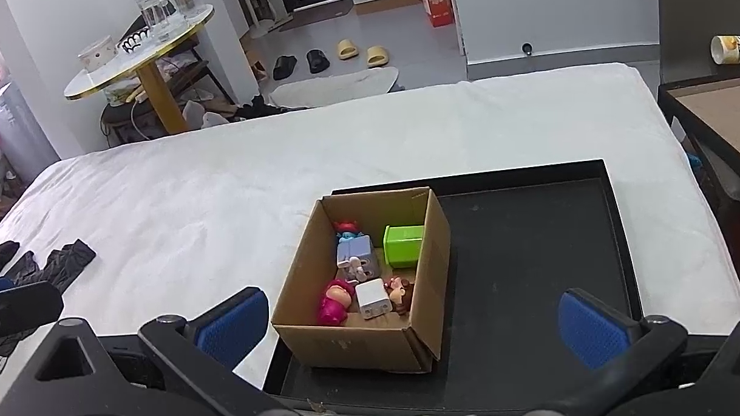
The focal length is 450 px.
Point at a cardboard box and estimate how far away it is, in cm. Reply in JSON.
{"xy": [391, 342], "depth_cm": 42.4}
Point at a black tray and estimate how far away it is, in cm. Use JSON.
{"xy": [536, 232], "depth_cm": 60.0}
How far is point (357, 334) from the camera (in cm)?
42.5
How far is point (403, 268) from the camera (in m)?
0.587
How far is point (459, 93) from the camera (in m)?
0.954
